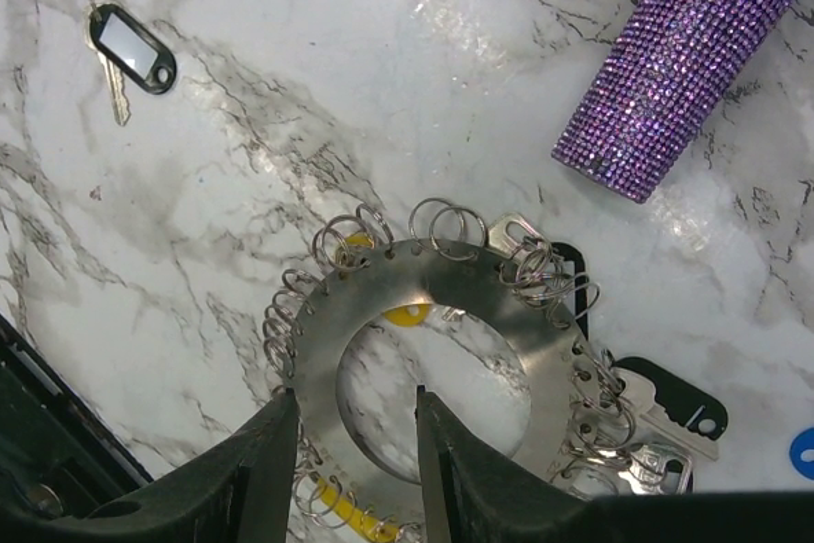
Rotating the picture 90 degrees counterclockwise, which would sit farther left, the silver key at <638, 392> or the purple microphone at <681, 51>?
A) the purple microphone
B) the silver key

A

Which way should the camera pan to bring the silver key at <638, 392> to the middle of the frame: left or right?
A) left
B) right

B

